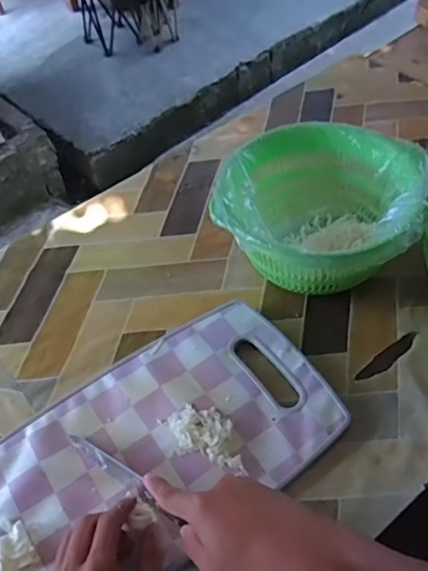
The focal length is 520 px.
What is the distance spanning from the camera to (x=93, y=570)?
0.388 m

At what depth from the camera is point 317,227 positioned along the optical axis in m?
0.693

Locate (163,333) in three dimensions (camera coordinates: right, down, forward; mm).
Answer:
(-60, 58, 623)

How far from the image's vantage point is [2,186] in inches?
84.64

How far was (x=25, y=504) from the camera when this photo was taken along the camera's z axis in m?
0.492

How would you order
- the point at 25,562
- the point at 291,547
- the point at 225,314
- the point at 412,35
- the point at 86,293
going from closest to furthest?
the point at 291,547
the point at 25,562
the point at 225,314
the point at 86,293
the point at 412,35

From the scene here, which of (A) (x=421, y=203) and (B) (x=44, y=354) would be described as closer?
(A) (x=421, y=203)

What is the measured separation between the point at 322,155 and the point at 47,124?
219.9 cm

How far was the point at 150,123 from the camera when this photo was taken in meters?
2.559

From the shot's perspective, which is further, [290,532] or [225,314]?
[225,314]

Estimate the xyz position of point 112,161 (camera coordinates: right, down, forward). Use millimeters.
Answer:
(-474, -573, 2510)

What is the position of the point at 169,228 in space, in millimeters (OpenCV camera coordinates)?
(-63, -79, 743)

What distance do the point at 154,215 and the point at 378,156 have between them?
0.314 meters

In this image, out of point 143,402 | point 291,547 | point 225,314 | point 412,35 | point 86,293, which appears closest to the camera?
point 291,547

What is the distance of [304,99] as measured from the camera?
919 millimetres

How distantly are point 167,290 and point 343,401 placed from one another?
265 mm

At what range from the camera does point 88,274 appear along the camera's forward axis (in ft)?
2.288

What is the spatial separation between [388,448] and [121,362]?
0.982ft

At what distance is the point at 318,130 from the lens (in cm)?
65.3

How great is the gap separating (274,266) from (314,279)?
4.6 centimetres

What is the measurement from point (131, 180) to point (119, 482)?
487 millimetres

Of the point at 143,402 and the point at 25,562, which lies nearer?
the point at 25,562

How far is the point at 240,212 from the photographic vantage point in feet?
1.847
